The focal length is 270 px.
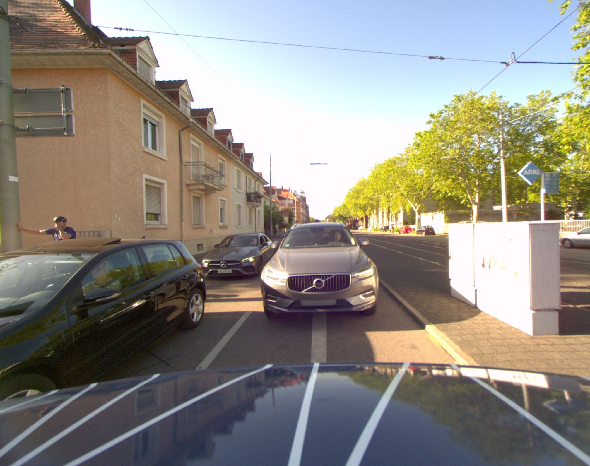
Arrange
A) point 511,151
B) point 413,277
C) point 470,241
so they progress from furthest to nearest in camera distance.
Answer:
point 511,151 > point 413,277 > point 470,241

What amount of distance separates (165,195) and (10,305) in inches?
417

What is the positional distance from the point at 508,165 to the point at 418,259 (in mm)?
23359

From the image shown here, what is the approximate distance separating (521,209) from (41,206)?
54732 millimetres

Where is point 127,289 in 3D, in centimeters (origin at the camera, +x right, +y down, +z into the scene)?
(-192, 65, 328)

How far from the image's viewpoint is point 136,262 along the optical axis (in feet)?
11.5

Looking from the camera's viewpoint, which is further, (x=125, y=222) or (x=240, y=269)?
(x=125, y=222)

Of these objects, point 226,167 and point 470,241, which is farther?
point 226,167

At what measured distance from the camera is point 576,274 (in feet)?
23.2

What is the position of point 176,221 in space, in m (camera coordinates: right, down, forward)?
(-5.93, -0.58, 14.11)

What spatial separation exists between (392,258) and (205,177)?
37.3 feet

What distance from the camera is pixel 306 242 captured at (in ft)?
21.1

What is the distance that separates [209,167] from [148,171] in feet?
12.8

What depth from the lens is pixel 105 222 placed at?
9857 millimetres

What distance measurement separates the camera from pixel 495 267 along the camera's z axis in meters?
3.55

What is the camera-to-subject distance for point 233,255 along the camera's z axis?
8.77m

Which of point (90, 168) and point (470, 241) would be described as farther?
point (90, 168)

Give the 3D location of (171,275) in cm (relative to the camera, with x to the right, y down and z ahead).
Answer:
(-182, 63, 418)

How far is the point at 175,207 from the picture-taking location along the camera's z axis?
1404 centimetres

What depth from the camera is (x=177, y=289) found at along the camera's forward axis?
4031 mm

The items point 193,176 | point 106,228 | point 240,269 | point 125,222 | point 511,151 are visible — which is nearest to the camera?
point 240,269

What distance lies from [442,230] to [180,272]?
43900 millimetres

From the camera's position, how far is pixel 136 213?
1122cm
